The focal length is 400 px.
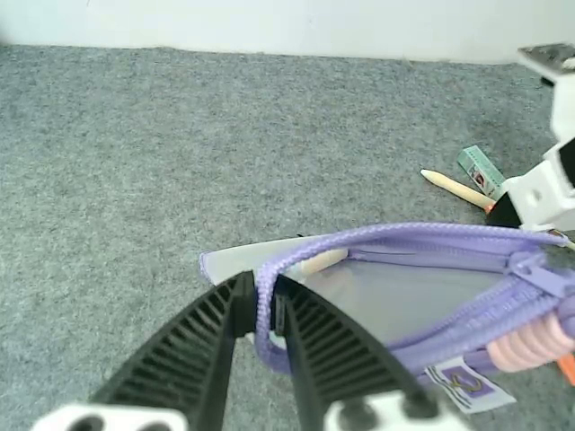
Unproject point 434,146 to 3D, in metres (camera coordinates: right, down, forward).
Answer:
(0.158, -0.075, 0.431)

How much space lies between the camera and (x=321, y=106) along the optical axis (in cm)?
44.3

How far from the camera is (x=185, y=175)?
0.379 meters

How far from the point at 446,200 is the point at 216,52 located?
30.6 centimetres

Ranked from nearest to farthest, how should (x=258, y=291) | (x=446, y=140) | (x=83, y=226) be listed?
(x=258, y=291)
(x=83, y=226)
(x=446, y=140)

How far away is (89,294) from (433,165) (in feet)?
1.125

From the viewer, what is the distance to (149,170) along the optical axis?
1.240ft

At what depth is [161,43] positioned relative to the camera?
1.594 ft

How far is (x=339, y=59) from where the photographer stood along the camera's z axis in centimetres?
47.7

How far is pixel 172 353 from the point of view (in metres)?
0.097

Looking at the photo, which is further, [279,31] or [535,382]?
[279,31]

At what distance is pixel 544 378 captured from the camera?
0.311m

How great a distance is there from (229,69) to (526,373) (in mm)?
408

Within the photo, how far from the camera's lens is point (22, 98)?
0.418 m

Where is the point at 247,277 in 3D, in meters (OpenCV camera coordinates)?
(-0.012, 0.020, 0.133)

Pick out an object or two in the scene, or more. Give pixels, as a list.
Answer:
- pink curly charm (529, 346)

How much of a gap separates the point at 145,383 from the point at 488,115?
47.5cm

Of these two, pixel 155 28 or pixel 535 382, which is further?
pixel 155 28
